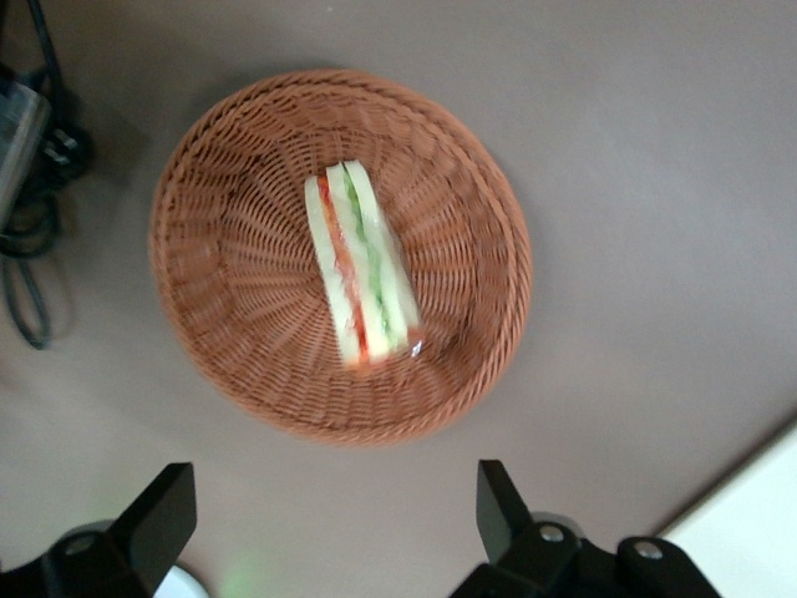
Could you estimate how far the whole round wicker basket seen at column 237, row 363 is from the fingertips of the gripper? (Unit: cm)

28.0 cm.

